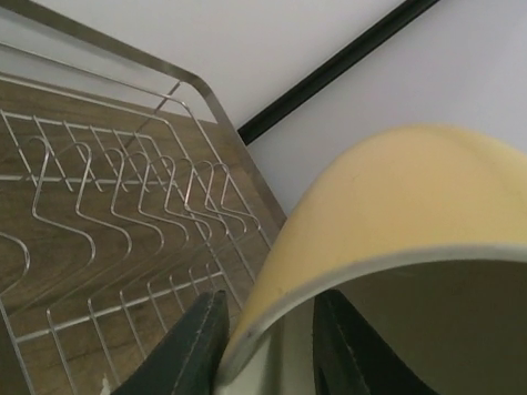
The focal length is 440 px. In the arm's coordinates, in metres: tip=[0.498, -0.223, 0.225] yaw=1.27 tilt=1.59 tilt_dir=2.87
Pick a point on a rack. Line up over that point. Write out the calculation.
Rack: at (82, 202)
Spot straight below the gripper: (271, 317)
Error right in the picture ≈ -0.017 m
Error up in the picture ≈ 0.257 m
Picture right, in the arm's axes = (cos(yaw), sin(yaw)) = (cos(1.27), sin(1.27)) = (0.296, 0.955)
Picture up, in the arm's axes = (-sin(yaw), cos(yaw)) = (-0.955, 0.296)
Move = error right × picture right + error up × picture up = -0.017 × (0.296, 0.955) + 0.257 × (-0.955, 0.296) = (-0.250, 0.060) m
Target = tip + move = (0.498, -0.223) + (-0.250, 0.060) = (0.248, -0.163) m
Distance to move = √((-0.250)² + 0.060²) = 0.257 m
Lined up before moving (within 0.02 m)? 0.257 ≥ 0.02, so no
